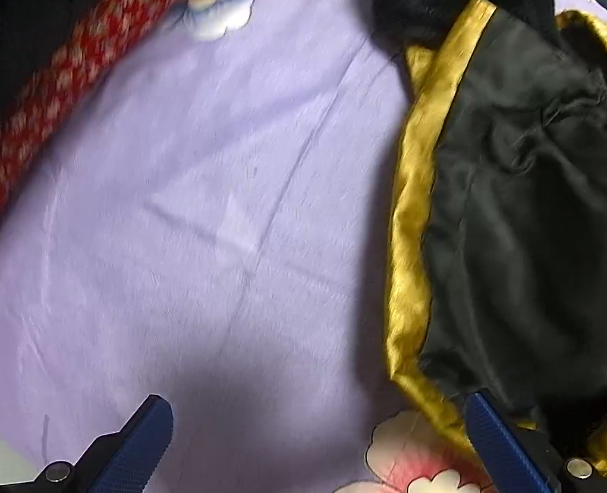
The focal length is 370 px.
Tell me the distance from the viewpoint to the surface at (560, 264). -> 17.0cm
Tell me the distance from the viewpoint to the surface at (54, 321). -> 21.3cm
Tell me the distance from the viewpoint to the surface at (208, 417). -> 20.8cm
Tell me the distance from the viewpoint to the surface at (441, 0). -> 18.8cm
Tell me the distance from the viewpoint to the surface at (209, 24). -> 24.5cm
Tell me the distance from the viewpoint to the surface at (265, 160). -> 22.9cm
